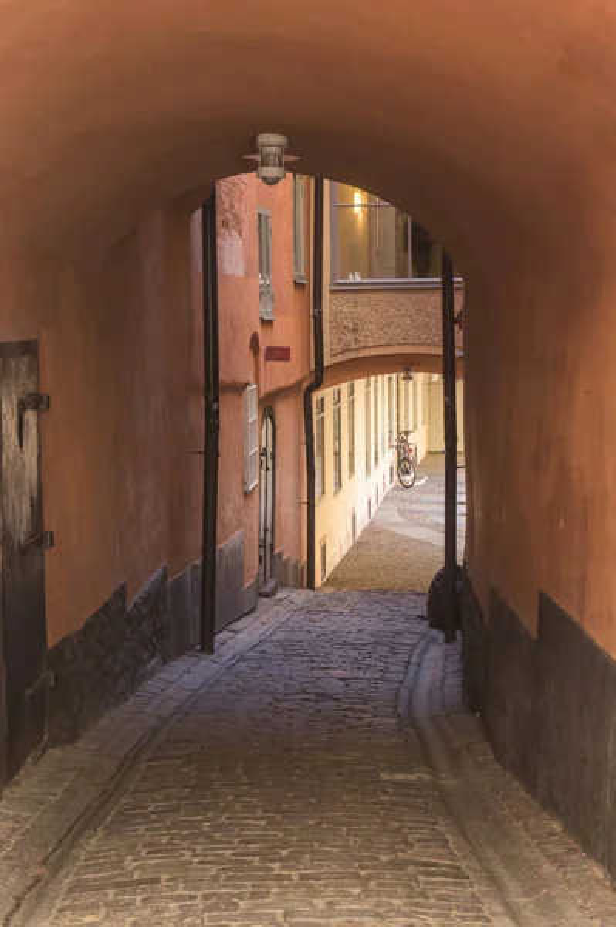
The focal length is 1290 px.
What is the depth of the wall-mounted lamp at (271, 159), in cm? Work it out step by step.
Endpoints: (256, 136), (285, 177)
Actual span ≈ 25.4 cm
Span in the image = √((285 - 256)² + (177 - 136)²) = 50 px
Distance from the camera = focal length × actual span / span in the image = 1290 × 25.4 / 50 = 655.3 cm
